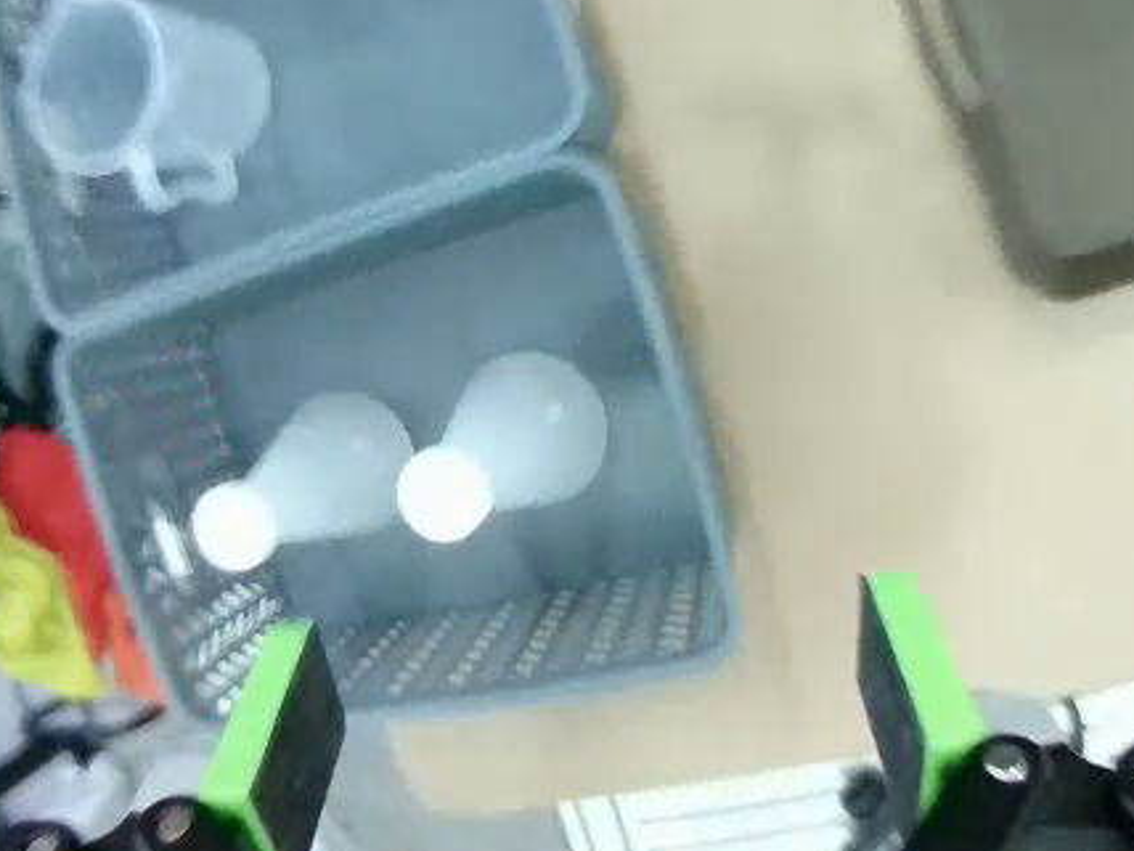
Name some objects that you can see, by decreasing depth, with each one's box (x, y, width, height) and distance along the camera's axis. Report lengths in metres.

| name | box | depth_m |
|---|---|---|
| gray plastic basket | [58, 156, 673, 562] | 0.539 |
| white light bulb | [191, 392, 222, 181] | 0.487 |
| white light bulb | [397, 353, 210, 190] | 0.447 |

